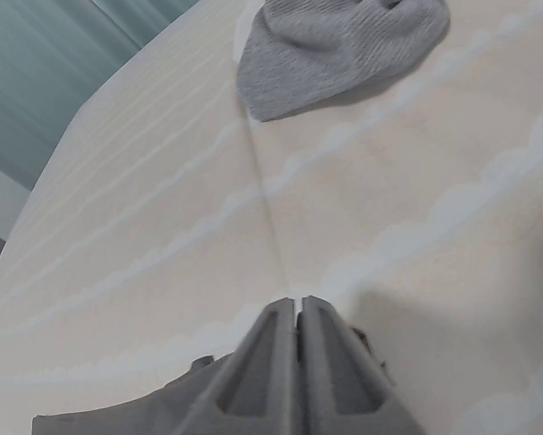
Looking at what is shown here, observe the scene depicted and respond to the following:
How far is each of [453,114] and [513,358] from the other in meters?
0.114

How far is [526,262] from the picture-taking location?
8.8 cm

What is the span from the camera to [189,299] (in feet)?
0.609

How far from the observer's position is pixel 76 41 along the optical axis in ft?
3.930

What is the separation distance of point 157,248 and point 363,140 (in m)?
0.174

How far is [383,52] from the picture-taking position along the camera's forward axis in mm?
143

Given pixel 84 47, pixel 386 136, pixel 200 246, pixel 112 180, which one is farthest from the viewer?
pixel 84 47

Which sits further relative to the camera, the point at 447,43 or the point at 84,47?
the point at 84,47

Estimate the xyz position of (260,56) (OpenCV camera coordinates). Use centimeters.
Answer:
(-1.0, -12.5, 21.0)

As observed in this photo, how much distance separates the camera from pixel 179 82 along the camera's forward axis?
0.413 metres

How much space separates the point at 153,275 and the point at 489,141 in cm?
23.0

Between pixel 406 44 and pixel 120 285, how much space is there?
10.96 inches

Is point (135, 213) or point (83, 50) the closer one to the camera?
point (135, 213)

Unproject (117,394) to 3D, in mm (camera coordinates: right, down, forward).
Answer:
(-106, 126, 185)

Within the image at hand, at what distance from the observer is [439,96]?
5.44 inches

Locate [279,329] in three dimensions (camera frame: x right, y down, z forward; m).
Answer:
(0.002, 0.032, 0.084)

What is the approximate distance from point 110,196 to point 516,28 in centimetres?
43.0

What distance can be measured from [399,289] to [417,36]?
0.469 ft

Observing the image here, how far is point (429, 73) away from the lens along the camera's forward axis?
5.82 inches

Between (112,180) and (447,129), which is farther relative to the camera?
(112,180)

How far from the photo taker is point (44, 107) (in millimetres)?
1490

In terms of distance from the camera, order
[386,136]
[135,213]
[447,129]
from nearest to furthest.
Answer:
[447,129] → [386,136] → [135,213]

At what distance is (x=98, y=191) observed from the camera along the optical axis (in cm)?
39.1
